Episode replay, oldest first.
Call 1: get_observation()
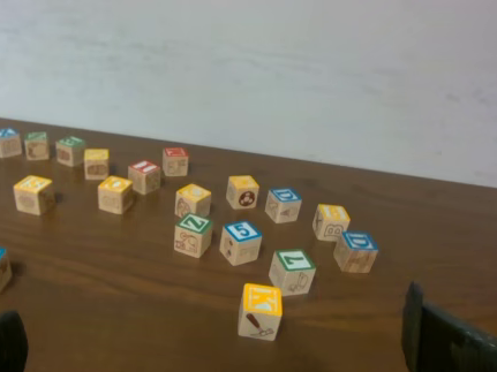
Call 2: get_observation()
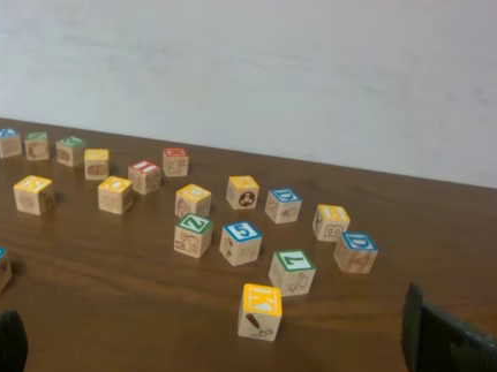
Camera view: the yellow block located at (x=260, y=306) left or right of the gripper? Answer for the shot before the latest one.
right
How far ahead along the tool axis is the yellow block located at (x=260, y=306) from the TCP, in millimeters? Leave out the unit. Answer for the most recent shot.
160
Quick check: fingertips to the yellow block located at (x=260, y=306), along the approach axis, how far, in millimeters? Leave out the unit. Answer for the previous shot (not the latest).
160
